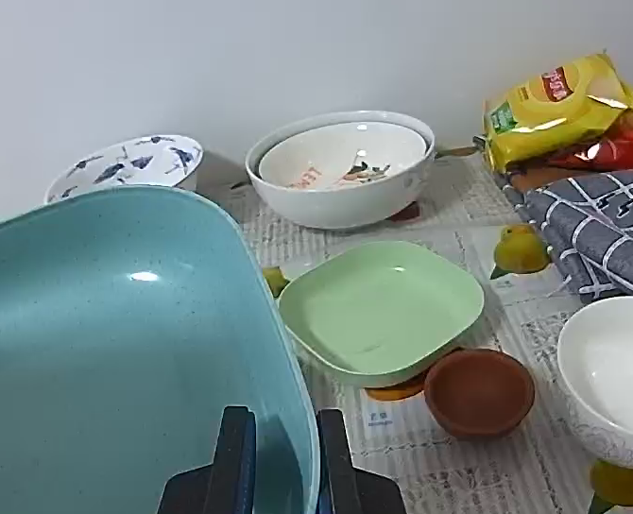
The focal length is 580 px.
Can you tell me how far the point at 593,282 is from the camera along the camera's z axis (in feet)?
1.407

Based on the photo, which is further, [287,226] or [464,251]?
[287,226]

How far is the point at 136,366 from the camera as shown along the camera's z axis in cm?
15.4

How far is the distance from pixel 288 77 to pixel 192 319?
55.0 centimetres

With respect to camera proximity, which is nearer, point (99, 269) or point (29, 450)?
point (29, 450)

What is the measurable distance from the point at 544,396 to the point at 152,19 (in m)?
0.554

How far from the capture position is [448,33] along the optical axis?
0.638 m

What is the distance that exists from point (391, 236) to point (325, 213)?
0.069 metres

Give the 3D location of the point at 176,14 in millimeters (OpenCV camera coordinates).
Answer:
(-155, -276, 607)

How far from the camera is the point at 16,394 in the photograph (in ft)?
0.504

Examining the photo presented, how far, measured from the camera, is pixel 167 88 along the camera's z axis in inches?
25.72

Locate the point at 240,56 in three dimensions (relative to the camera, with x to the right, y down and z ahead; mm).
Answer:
(-85, -232, 640)

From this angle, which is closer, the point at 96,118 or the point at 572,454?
the point at 572,454

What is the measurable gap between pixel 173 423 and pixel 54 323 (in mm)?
56

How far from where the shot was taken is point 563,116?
55.8 cm

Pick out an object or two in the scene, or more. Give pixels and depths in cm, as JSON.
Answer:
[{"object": "blue plate", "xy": [82, 372], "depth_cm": 15.6}]

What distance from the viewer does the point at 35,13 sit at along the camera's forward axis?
58.5cm

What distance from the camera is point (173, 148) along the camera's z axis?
25.86 inches
